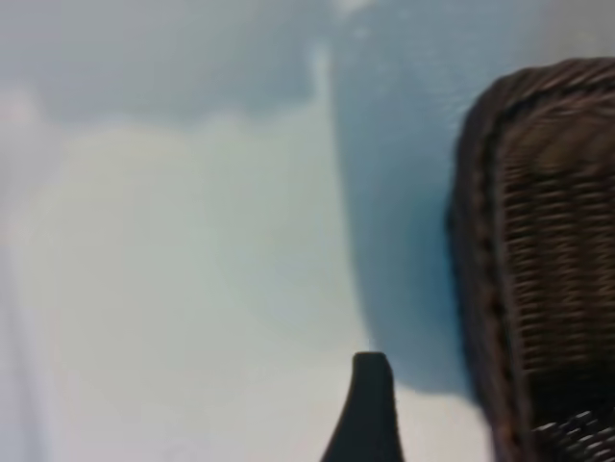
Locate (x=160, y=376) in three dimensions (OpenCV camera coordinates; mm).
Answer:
(-81, 84, 265)

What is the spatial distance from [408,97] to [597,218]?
5.19 inches

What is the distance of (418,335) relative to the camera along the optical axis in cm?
28.4

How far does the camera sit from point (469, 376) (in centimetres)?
29.2

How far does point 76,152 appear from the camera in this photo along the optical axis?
0.801 ft

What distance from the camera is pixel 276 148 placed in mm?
259

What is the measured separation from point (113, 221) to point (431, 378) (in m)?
0.196

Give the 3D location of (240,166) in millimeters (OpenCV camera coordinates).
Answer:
(-38, -27, 257)

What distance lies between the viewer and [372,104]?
266 millimetres

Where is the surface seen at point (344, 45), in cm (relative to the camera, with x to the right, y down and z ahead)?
(1.6, -9.0, 26.1)

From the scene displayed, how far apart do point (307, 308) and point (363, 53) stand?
14.0cm

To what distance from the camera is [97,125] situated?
0.802 ft

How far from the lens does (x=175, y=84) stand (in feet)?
0.816

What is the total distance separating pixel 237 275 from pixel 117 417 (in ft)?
0.321

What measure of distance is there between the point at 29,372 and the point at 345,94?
216 millimetres

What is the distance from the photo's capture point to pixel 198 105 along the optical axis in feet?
0.824

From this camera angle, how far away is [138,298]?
0.845 feet
